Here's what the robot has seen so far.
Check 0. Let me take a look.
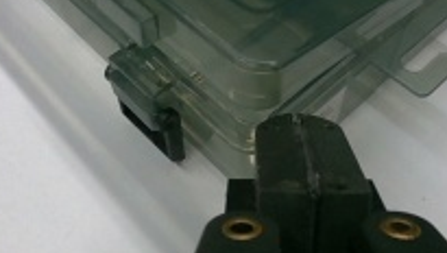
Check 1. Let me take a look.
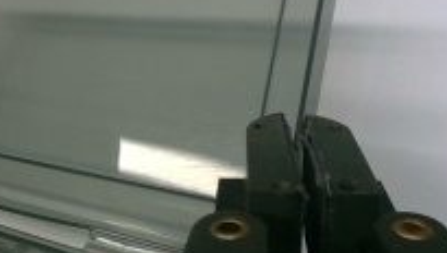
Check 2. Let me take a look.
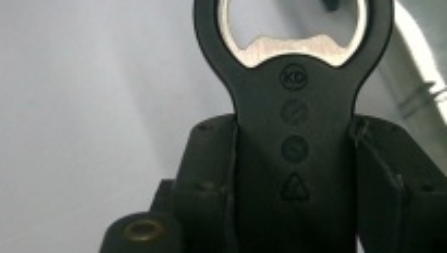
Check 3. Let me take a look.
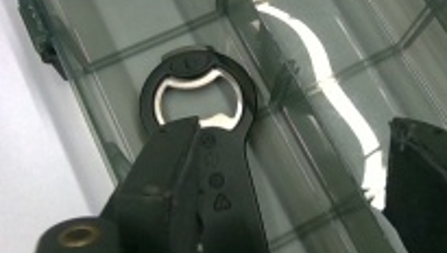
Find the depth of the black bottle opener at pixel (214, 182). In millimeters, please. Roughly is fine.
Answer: ~176 millimeters
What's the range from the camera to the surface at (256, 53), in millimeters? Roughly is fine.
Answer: ~192 millimeters
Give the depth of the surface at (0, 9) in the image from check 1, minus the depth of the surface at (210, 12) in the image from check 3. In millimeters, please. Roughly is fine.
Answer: 52 millimeters
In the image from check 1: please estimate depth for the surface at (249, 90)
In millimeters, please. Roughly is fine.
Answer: ~175 millimeters
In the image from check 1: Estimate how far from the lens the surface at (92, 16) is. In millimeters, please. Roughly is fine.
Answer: ~231 millimeters
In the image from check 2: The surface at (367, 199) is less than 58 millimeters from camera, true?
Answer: nope
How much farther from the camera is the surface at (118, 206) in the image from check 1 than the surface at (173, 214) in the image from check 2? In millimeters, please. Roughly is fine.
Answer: 95 millimeters
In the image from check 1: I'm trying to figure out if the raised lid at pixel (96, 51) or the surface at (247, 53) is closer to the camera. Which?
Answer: the surface at (247, 53)
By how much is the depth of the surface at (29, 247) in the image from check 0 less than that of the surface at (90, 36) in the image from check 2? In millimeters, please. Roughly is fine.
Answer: 55 millimeters
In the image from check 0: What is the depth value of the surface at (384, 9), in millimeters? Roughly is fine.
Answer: ~116 millimeters
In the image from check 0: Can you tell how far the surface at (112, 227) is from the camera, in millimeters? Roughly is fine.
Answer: ~141 millimeters
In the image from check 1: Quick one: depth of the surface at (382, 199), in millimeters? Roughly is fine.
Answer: ~76 millimeters
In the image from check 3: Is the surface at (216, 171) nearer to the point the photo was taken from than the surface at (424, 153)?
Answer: nope
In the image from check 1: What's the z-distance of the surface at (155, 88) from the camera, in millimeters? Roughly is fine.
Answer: ~191 millimeters
